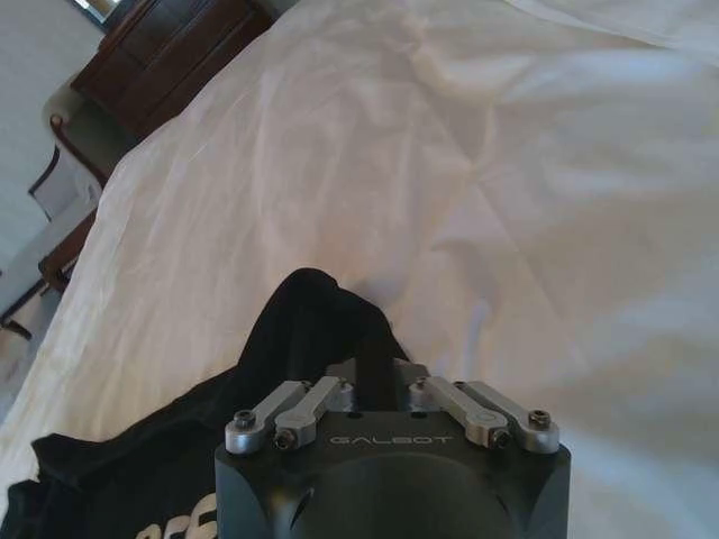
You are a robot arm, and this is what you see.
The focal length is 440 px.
Of the bunched black sleeve at (320, 319) and pixel (179, 30), which lies nearer to the camera?
the bunched black sleeve at (320, 319)

Of pixel (45, 91) and pixel (302, 208), which lies nearer to the camera?
pixel (302, 208)

Of pixel (581, 152) and pixel (375, 211), which lies nearer to the camera?
pixel (581, 152)

Of pixel (206, 467) and pixel (237, 493), which lies nearer to the camera?
pixel (237, 493)

How far is the bunched black sleeve at (320, 319) from pixel (302, 208) in cm?
about 19.7 cm

Determine the distance from pixel (206, 467) to pixel (237, 493). Answer in cm.
about 30.7 cm

how far pixel (581, 152) from pixel (45, 91)
Answer in cm.
about 366.7 cm

What is the true 3D distance from pixel (375, 211) to pixel (179, 30) in cm?
about 262.1 cm

